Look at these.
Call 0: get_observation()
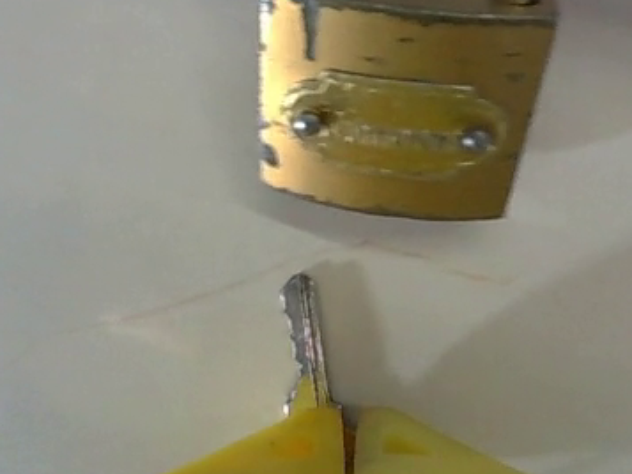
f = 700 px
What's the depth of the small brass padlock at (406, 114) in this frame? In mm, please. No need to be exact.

72mm

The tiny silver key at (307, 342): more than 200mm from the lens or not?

no

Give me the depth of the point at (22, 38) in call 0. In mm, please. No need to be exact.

92mm

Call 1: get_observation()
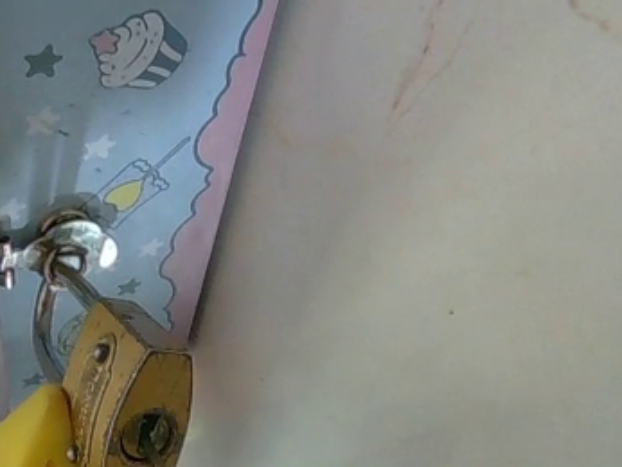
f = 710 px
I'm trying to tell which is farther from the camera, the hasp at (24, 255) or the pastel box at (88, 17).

the hasp

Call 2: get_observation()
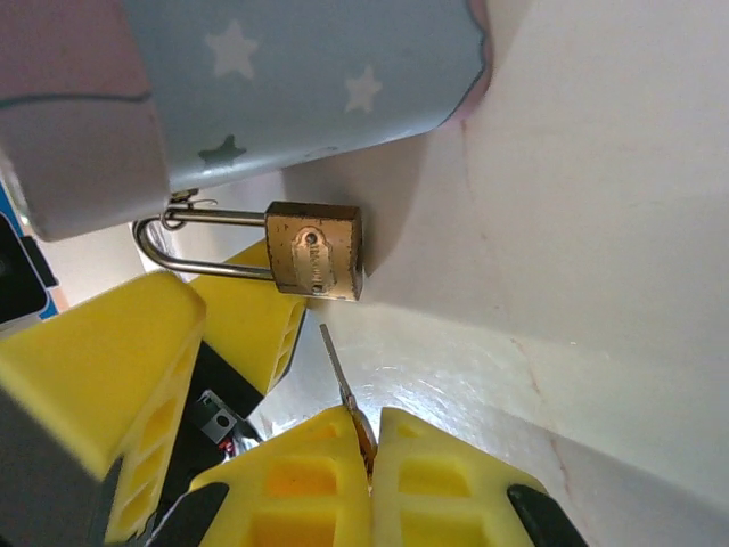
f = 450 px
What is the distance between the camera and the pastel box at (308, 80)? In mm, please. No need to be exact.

62mm

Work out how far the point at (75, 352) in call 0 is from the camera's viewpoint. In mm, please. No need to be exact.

100mm

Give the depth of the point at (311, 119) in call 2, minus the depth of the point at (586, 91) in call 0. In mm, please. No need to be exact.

-21mm

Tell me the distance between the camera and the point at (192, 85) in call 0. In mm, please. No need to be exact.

91mm

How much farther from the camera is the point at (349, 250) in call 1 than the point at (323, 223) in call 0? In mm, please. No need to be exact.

58mm

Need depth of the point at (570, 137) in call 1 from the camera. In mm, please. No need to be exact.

103mm

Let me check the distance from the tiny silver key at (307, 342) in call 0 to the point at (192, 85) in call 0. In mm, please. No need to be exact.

38mm

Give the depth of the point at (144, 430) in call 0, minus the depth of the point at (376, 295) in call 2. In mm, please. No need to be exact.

-40mm

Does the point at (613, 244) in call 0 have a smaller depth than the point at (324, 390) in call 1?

yes

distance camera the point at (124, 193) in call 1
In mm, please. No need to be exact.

155mm

